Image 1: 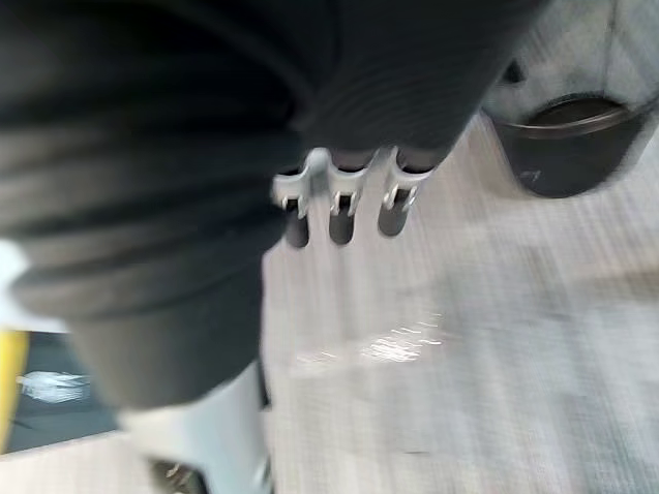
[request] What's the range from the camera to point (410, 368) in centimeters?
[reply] 59.2
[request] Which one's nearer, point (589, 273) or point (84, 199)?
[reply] point (84, 199)
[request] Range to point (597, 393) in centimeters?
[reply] 44.0
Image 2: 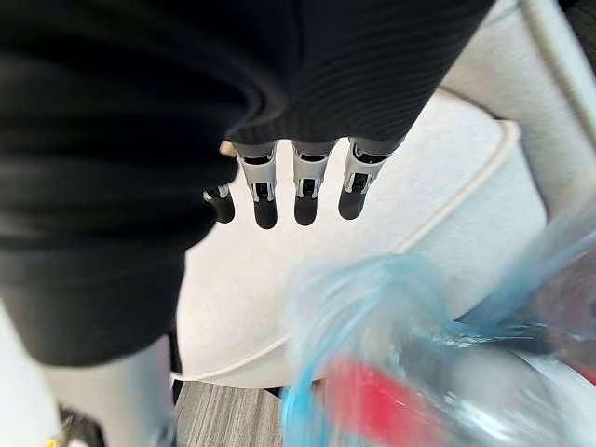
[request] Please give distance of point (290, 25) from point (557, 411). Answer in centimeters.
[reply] 15.9
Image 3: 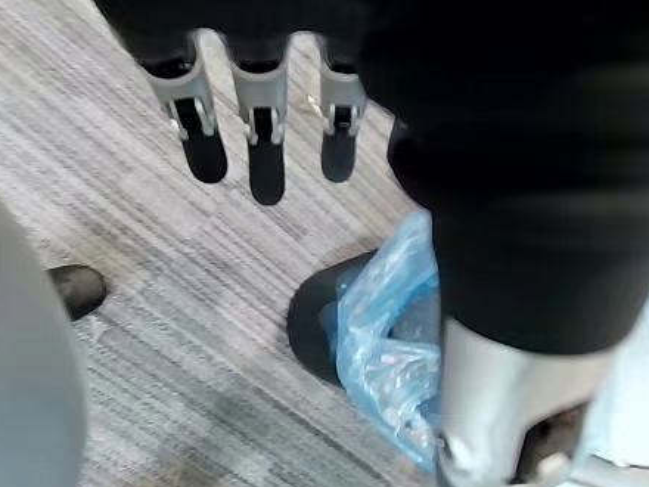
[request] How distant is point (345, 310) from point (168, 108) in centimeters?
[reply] 27.1
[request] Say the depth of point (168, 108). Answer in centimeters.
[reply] 13.9
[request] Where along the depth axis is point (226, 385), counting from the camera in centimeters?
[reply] 58.4
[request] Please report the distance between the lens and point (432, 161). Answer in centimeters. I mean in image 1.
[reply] 10.8
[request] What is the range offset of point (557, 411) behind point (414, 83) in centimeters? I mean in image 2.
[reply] 4.3
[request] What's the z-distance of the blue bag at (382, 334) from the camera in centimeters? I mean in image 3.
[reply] 35.4
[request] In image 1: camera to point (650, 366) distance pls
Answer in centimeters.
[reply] 41.6
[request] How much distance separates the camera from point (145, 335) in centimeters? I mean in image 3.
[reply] 54.8
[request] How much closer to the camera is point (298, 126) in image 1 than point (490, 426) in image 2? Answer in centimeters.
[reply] 5.0
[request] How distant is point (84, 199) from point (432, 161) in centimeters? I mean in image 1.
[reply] 9.7
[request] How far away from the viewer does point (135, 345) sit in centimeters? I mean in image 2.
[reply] 6.5
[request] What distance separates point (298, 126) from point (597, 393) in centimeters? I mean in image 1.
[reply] 58.7
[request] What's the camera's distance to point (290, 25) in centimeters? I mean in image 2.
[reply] 4.6
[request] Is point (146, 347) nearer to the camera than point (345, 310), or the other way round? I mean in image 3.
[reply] point (345, 310)
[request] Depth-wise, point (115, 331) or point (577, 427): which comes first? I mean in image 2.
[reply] point (115, 331)
